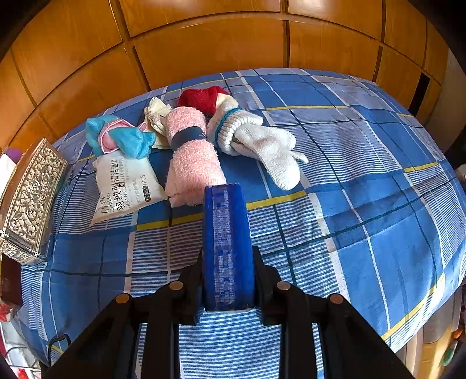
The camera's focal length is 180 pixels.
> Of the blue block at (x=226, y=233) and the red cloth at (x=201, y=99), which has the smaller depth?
blue block
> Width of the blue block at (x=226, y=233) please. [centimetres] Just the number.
2.7
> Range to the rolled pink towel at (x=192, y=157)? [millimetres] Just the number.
147
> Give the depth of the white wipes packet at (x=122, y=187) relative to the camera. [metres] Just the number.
0.154
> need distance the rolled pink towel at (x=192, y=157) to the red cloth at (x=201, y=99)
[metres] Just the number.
0.134
